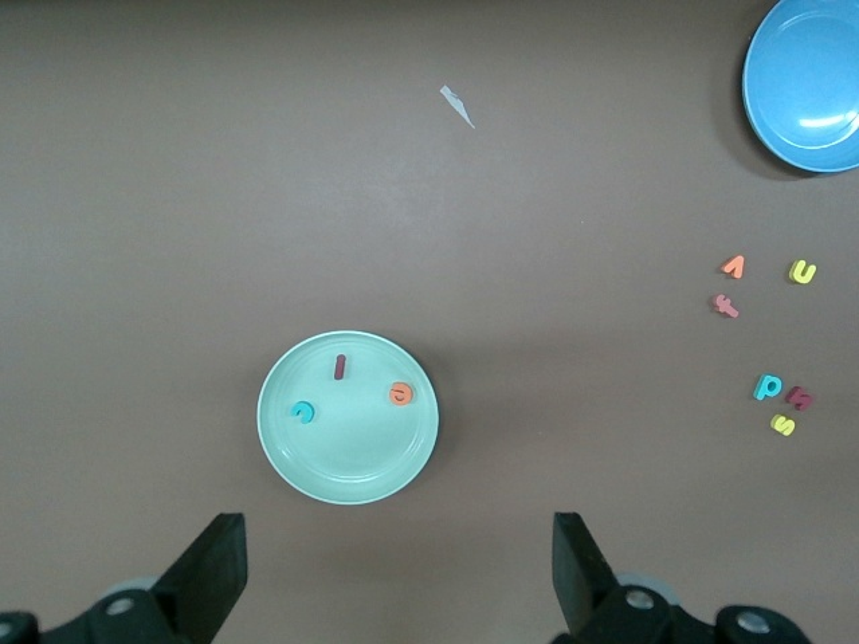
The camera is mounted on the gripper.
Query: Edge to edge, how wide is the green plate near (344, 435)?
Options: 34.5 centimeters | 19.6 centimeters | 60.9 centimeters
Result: 19.6 centimeters
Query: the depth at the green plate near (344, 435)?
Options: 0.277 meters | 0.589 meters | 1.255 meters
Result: 0.589 meters
